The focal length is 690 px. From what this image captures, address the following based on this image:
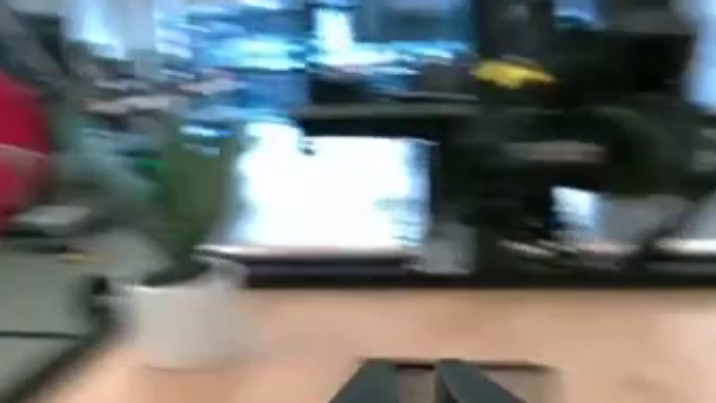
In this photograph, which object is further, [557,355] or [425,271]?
[425,271]

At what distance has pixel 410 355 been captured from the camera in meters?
0.590

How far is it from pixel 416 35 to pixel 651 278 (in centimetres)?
86.5

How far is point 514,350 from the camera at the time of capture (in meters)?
0.583

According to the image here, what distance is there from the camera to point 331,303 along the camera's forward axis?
723 millimetres

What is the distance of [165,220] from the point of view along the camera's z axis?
0.570 metres

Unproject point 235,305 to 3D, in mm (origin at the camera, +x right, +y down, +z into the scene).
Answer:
(-112, 96, 620)

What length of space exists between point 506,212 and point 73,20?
14.382 feet

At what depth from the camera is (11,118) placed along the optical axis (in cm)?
17.4

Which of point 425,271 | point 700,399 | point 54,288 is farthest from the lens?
point 54,288

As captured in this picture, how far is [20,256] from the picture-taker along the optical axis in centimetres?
440.4

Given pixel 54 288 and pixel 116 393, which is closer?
pixel 116 393

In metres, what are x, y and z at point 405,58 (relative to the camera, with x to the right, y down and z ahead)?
(0.097, -0.288, 1.443)

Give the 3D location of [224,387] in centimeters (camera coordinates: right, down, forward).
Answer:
(-10.9, 15.2, 55.0)

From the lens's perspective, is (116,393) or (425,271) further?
(425,271)

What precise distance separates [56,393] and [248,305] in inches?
8.91

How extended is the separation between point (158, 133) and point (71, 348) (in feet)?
0.734

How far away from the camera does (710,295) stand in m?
0.685

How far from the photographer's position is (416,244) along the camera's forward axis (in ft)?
2.800

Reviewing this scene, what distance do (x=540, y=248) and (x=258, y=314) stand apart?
31.7 cm

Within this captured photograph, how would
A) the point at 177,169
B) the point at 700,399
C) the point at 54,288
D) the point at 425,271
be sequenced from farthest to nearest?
the point at 54,288 → the point at 425,271 → the point at 177,169 → the point at 700,399

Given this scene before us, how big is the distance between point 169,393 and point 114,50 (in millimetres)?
4373

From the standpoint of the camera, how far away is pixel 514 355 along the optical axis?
0.578 meters
